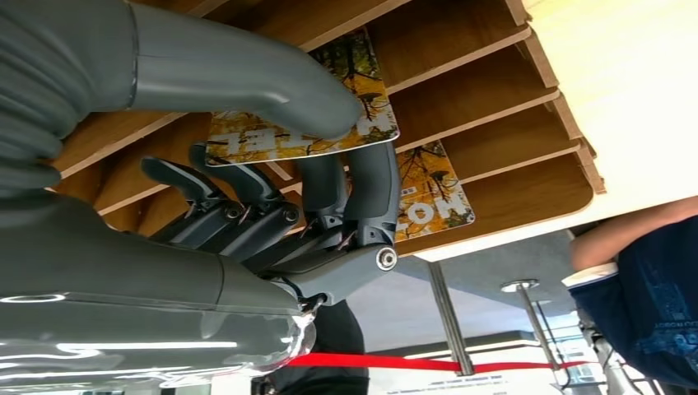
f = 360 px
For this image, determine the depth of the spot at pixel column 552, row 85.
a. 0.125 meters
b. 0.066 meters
a.
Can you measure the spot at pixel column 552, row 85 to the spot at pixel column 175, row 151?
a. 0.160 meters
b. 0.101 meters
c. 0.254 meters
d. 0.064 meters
a.
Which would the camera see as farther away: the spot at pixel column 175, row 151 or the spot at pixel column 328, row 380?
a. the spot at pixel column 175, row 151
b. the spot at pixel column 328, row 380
b.
